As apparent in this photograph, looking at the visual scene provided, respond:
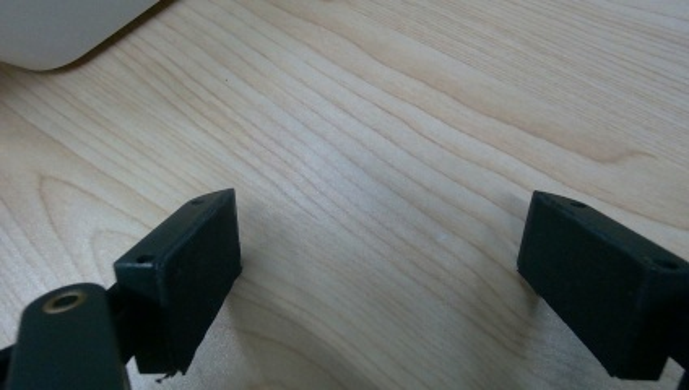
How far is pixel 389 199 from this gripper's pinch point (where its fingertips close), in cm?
0.8

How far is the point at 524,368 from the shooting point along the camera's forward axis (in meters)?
0.088

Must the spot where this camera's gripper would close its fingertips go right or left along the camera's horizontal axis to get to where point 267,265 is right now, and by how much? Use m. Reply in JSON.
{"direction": "left", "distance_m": 0.031}

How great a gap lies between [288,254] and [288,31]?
9.7 centimetres

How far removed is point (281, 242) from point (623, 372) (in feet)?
0.269

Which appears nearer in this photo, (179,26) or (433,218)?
(433,218)

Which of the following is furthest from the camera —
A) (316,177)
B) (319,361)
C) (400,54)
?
(400,54)

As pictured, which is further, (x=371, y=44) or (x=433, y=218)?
(x=371, y=44)

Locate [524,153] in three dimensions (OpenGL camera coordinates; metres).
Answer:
(0.060, 0.014, -0.118)

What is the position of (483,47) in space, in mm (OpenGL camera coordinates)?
(56, 59, -142)

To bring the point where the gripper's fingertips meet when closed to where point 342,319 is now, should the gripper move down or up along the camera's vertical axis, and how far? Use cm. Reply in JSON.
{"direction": "down", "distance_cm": 2.7}

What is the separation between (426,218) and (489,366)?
0.139ft

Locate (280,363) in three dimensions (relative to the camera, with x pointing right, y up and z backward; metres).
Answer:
(-0.016, -0.043, -0.090)

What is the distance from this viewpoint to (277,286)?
0.098 metres

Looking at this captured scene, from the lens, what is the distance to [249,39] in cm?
14.5

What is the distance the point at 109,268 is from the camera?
0.101m

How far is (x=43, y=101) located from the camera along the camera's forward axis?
0.130 meters

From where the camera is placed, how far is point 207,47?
14.3cm

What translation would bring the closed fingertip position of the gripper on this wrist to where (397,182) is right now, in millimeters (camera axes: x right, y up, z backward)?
(8, 10, -1)

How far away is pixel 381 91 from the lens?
0.131m

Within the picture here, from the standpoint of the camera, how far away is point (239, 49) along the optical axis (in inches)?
5.61

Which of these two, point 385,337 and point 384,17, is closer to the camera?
point 385,337

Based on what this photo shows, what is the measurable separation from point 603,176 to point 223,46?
147mm

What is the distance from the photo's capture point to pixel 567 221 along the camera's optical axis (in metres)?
0.075

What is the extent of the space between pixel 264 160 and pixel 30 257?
0.073m

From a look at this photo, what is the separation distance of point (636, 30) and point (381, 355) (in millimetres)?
166

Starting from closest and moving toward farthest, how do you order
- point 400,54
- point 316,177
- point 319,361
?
point 319,361 < point 316,177 < point 400,54
